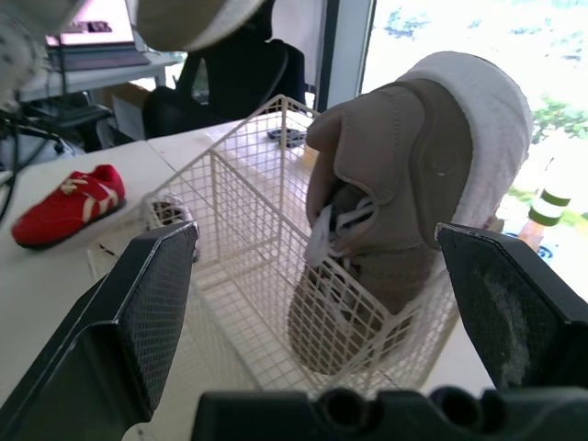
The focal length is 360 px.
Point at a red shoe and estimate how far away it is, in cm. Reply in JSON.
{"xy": [88, 197], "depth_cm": 52.4}
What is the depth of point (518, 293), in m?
0.067
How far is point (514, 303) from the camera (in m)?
0.068
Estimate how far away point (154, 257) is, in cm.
7.3
